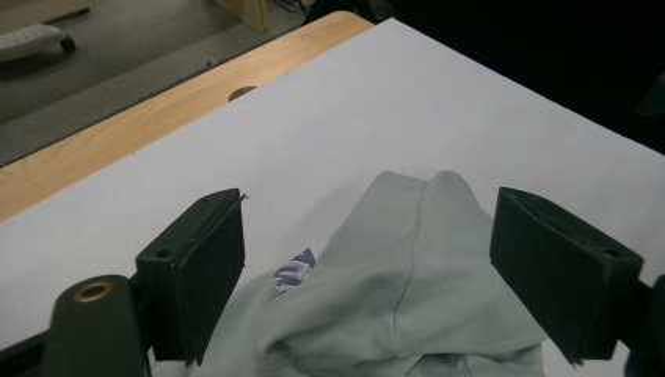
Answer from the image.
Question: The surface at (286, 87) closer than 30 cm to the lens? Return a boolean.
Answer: False

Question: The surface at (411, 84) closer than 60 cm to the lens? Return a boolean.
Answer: True

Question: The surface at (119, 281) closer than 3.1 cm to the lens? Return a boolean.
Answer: False

